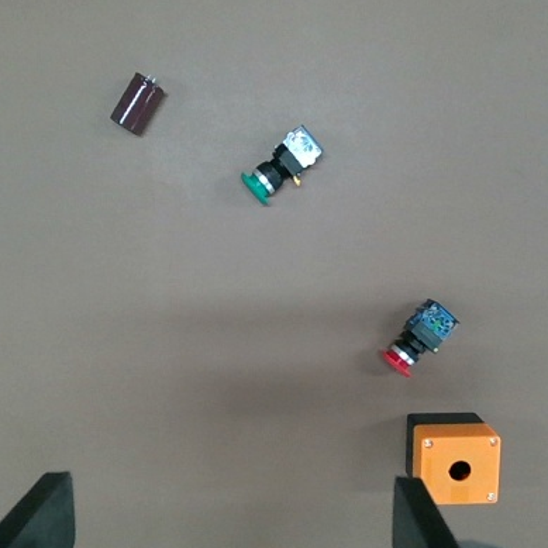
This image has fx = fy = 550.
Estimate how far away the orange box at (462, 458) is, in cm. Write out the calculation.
Actual size ≈ 8.8 cm
Endpoints: (407, 458), (499, 458)
Apparent size = 499 - 407 = 92 px
Depth = focal length × actual size / apparent size = 550 × 8.8 / 92 = 52.6 cm
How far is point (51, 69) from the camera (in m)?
0.532
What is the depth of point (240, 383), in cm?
58.1
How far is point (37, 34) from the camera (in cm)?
52.7
